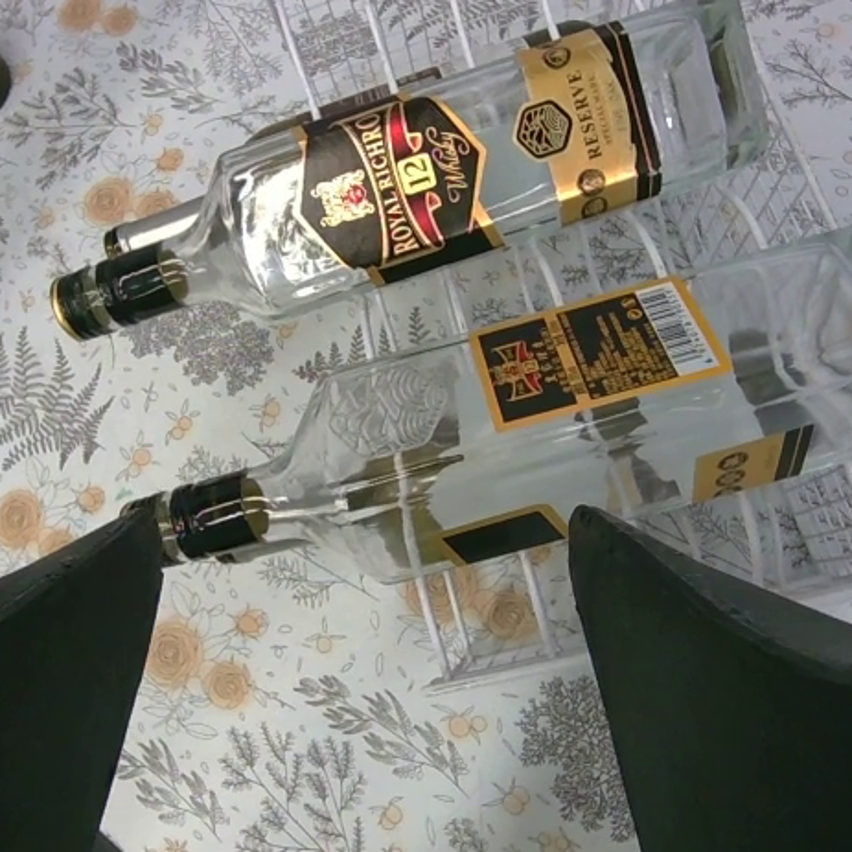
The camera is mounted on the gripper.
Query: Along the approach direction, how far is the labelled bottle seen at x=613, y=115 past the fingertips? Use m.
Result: 0.161
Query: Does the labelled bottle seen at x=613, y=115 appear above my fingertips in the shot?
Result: yes
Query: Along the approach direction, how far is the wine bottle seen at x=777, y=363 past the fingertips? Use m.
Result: 0.073
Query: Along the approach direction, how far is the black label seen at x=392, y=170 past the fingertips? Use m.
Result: 0.155
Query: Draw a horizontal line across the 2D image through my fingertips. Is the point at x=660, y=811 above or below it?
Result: below
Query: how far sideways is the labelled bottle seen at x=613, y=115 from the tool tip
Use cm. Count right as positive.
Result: 8.6
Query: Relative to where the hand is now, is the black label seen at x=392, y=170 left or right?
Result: right
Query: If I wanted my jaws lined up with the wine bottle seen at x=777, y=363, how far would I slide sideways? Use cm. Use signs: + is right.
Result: 12.5
